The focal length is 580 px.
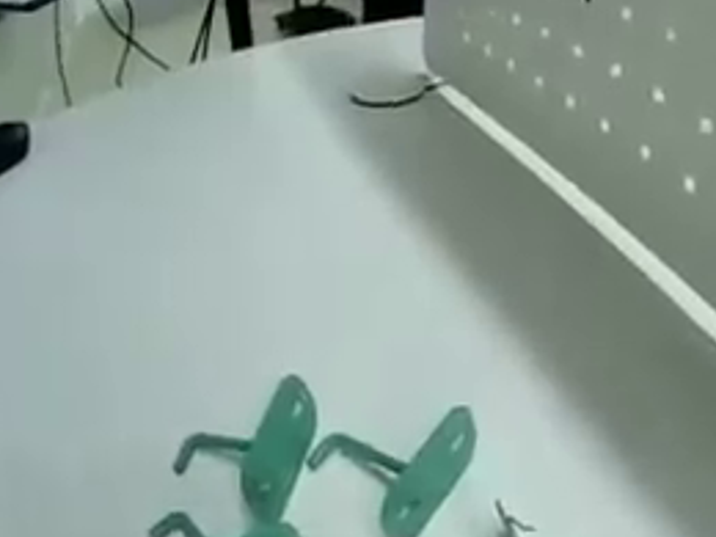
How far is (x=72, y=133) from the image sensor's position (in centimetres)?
41.3

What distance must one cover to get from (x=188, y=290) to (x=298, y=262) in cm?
5.0

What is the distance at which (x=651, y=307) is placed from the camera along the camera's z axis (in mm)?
209

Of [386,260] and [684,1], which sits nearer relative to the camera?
[684,1]

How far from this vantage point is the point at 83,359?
0.225m

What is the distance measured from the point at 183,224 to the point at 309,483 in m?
0.165

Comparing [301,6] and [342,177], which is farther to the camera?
[301,6]

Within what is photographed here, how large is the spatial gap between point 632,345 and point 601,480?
61 mm

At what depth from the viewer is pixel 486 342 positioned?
0.674 feet

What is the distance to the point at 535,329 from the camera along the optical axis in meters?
0.208

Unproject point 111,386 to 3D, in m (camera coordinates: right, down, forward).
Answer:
(-0.099, 0.042, 0.211)

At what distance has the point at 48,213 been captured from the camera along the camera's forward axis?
0.323 m

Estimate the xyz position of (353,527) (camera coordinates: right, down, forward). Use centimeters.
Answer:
(-0.4, 7.3, 15.7)

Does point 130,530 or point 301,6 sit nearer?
point 130,530

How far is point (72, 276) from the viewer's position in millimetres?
270

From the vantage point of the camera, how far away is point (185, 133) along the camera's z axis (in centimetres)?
37.3

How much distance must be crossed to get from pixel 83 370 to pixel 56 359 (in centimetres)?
1.9

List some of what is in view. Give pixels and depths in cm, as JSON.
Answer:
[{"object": "white table", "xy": [59, 403], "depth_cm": 20.8}]
